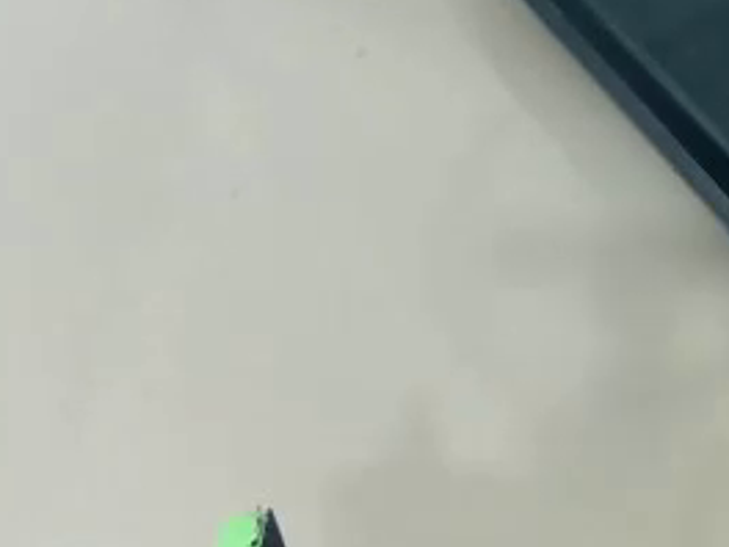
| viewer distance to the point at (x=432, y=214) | 0.292 m |
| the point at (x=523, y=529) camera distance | 0.280 m |
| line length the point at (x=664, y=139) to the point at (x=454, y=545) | 0.132 m |
